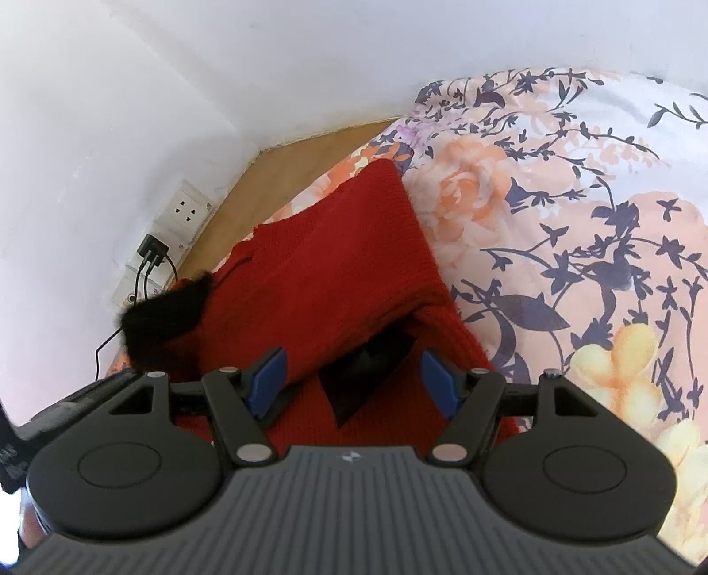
Depth of the spot at 165,168 from the viewer, in cm? Round it. 52 cm
Which is at a greater distance from the camera, the spot at 519,78 or the spot at 601,202? the spot at 519,78
Which one is farther, camera-wise: the spot at 594,90 or the spot at 320,25? the spot at 320,25
How far is the spot at 320,25 located from the spot at 601,202, in cm? Round it. 33 cm
Give an estimate of the distance between the spot at 594,90 and the spot at 519,78. Answer in cm. Round it. 7 cm
